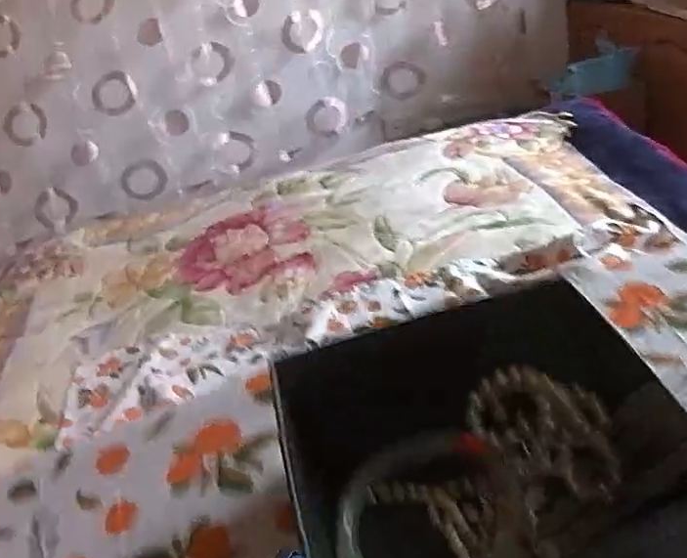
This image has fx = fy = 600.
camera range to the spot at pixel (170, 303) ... 1010 mm
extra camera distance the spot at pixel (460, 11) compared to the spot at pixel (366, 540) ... 1724 mm
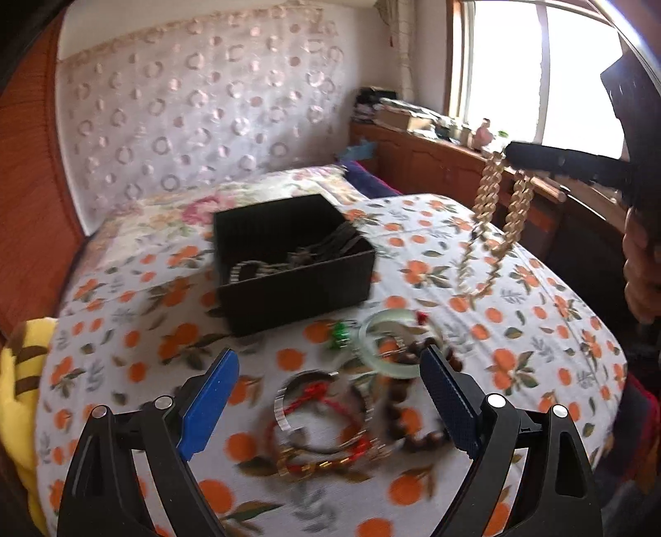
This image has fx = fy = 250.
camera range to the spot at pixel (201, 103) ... 1362 mm
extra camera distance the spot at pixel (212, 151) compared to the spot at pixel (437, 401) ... 1560 mm
